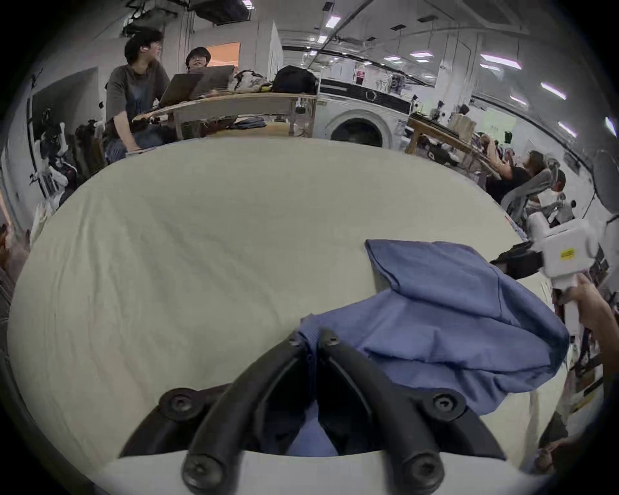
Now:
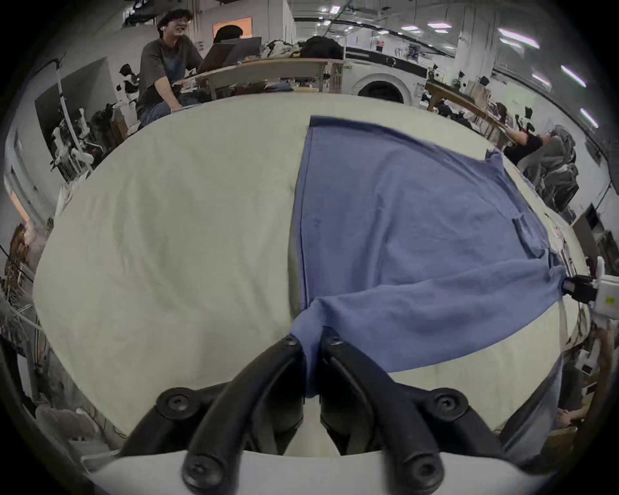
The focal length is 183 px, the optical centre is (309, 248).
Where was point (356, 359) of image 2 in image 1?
on the gripper
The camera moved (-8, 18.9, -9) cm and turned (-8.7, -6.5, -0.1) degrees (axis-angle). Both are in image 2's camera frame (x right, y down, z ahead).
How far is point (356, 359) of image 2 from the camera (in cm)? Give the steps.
In image 1: it moves with the camera, so can't triangulate
Estimated depth ~ 8.4 cm
